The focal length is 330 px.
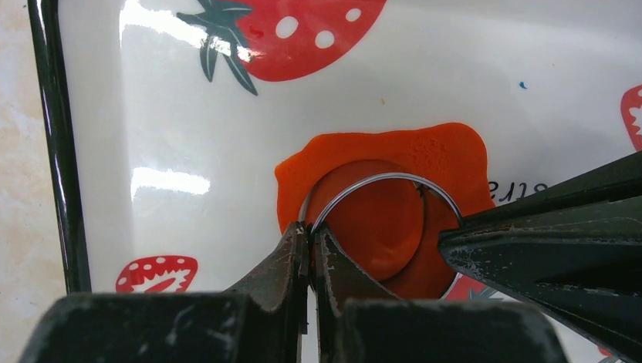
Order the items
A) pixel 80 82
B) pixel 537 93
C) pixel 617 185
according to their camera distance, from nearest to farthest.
pixel 617 185
pixel 80 82
pixel 537 93

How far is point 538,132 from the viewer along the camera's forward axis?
162 millimetres

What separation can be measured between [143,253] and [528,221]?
0.525 feet

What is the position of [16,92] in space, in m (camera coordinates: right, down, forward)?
(-0.119, -0.035, 0.129)

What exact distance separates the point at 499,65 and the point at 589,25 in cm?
4.5

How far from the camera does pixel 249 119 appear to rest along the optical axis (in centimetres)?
14.1

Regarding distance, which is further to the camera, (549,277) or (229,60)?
(229,60)

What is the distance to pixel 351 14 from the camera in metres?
0.134

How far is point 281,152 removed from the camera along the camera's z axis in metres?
0.147

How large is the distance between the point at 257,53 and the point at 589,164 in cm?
17.4

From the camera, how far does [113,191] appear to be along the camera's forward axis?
0.470 feet

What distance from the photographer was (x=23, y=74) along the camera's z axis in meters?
0.128

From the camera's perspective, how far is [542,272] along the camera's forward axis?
0.368 feet

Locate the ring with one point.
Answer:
[379,179]

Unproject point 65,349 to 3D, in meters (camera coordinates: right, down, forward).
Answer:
(-0.024, 0.016, 0.030)

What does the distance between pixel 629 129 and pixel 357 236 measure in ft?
0.489

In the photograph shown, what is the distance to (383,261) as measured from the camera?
16.4 cm

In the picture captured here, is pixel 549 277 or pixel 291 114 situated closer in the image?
pixel 549 277
